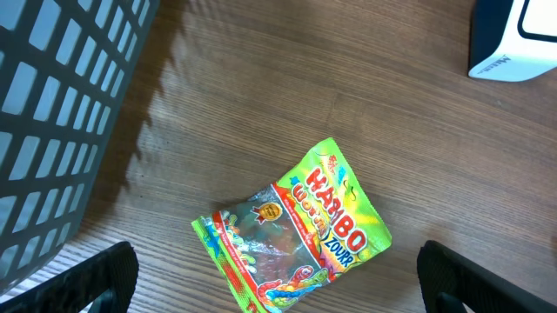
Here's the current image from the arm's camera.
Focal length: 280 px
Q: Figure out the distance from the fingertips to the white barcode scanner at x=513, y=34. Answer in centimetres.
A: Roughly 36.2 cm.
